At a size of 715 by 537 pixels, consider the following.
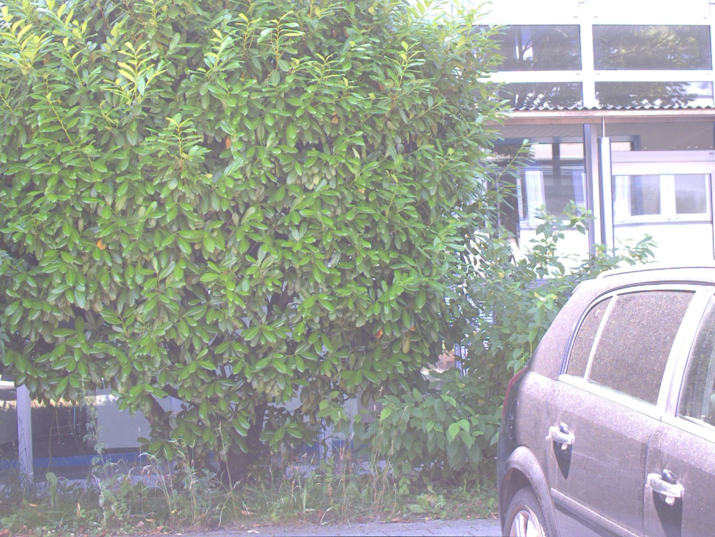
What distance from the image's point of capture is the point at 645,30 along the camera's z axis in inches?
517

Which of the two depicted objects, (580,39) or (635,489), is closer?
(635,489)

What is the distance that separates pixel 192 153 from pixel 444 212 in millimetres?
1561

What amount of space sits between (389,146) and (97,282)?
177 centimetres

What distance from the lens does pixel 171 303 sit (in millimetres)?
8181

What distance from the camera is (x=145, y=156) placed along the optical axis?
8049 millimetres

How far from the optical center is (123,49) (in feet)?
27.0

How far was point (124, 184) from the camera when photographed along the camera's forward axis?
807 cm

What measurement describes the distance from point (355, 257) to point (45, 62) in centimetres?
196

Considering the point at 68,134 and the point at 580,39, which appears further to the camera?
the point at 580,39

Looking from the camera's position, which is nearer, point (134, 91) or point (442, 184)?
point (134, 91)

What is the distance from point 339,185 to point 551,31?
522 centimetres

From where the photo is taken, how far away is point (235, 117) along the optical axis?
825 cm

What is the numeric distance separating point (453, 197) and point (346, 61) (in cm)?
98

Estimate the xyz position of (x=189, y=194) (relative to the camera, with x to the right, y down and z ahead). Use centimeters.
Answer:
(-87, -38, 794)

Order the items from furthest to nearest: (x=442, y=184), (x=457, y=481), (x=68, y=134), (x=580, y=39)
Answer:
1. (x=580, y=39)
2. (x=457, y=481)
3. (x=442, y=184)
4. (x=68, y=134)

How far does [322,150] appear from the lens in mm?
8297

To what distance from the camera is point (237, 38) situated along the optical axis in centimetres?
833

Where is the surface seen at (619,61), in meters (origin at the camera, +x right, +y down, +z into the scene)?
(2.52, -1.98, 14.68)

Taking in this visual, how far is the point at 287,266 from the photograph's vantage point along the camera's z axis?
8242 millimetres

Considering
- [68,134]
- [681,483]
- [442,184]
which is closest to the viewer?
[681,483]

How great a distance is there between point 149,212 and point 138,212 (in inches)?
2.2

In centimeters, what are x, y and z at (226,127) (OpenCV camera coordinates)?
(-70, -75, 822)
